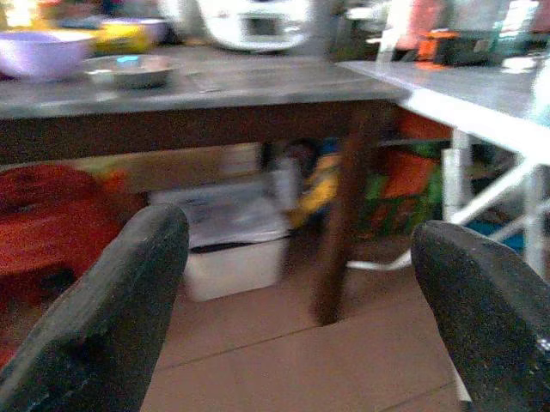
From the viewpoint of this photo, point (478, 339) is 2.8 inches away.
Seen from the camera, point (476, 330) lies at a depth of 2.8 inches.
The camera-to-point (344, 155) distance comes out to 29.6 inches.
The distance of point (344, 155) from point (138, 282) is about 28.2 inches.
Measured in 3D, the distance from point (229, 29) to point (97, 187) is 19.9 inches.
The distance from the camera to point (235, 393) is 33.6 inches.
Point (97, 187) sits 33.0 inches from the camera.
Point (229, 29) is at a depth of 34.1 inches.
